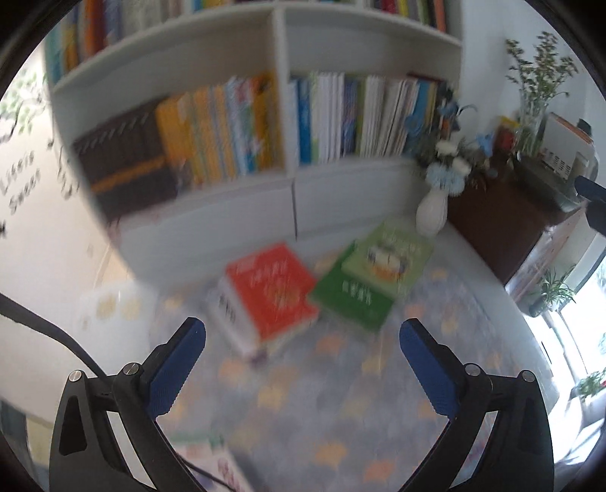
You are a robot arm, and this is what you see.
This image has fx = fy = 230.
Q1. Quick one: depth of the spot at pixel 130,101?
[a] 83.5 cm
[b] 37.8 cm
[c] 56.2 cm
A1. b

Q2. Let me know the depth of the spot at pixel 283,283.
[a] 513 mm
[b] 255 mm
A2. a

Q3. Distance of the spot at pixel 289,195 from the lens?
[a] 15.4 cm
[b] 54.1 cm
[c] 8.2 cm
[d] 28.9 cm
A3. b

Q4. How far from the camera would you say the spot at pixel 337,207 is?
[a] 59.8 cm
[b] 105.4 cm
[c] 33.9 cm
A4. a

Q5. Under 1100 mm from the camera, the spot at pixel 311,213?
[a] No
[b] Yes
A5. b

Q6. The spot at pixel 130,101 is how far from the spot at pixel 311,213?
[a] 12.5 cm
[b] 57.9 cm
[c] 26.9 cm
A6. b

